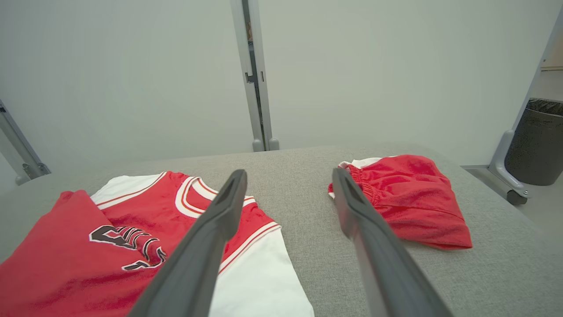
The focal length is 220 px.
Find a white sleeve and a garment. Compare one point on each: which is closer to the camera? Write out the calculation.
White sleeve: pixel (258, 289), depth ~ 24.1 cm
Garment: pixel (403, 184), depth ~ 29.3 cm
Compare the depths: 24.1 < 29.3
Answer: white sleeve
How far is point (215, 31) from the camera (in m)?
0.717
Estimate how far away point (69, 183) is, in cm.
48.1
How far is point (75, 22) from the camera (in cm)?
68.2
